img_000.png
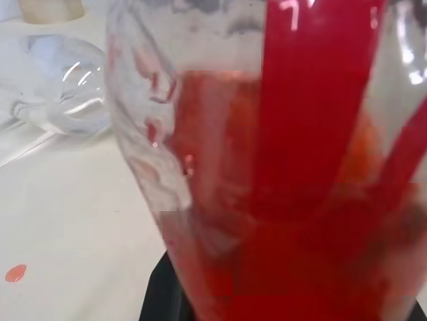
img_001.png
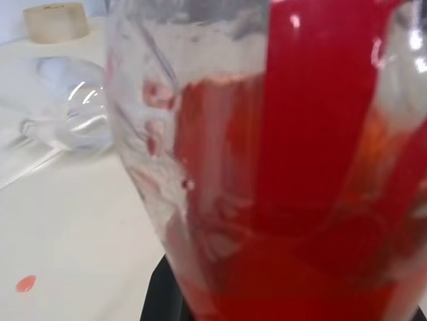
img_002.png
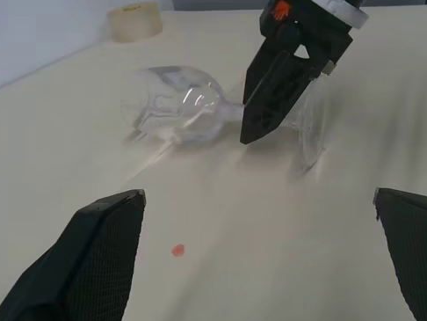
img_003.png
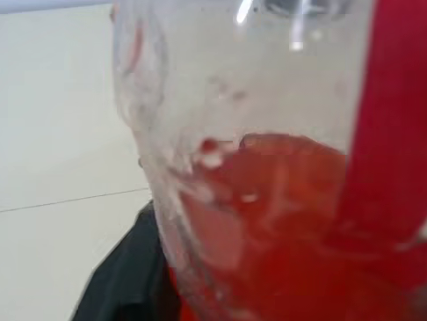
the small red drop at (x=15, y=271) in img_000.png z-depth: 175 mm.
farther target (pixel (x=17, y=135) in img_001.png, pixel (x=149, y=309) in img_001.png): Pixel (x=17, y=135) in img_001.png.
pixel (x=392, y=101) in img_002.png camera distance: 334 mm.
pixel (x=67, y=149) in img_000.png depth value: 267 mm.
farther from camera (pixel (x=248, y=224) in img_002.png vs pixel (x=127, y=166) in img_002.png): Pixel (x=127, y=166) in img_002.png.
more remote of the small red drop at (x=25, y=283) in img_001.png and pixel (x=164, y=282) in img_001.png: The small red drop at (x=25, y=283) in img_001.png.
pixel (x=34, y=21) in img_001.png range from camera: 639 mm.
